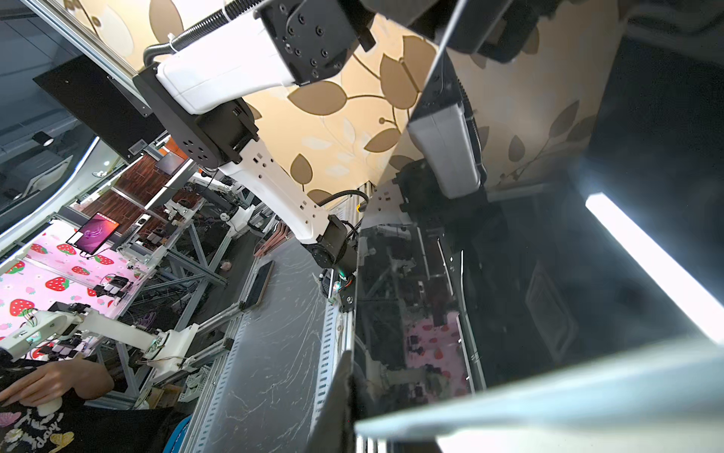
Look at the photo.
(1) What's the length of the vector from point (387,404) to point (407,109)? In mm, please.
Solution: 628
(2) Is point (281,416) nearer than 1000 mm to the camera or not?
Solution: Yes.
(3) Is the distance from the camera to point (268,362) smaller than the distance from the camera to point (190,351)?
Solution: Yes.
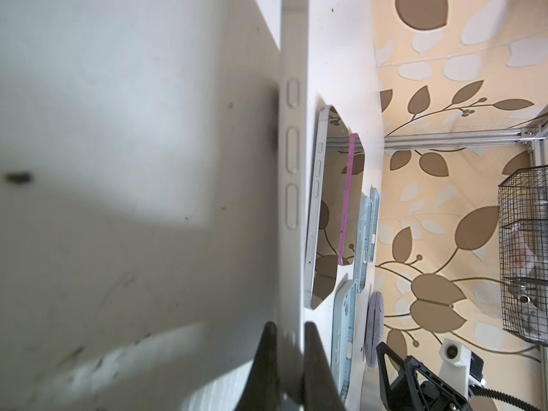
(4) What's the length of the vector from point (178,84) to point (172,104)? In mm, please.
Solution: 6
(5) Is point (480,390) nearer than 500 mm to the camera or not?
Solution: Yes.
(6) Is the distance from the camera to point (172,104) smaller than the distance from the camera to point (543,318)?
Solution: Yes.
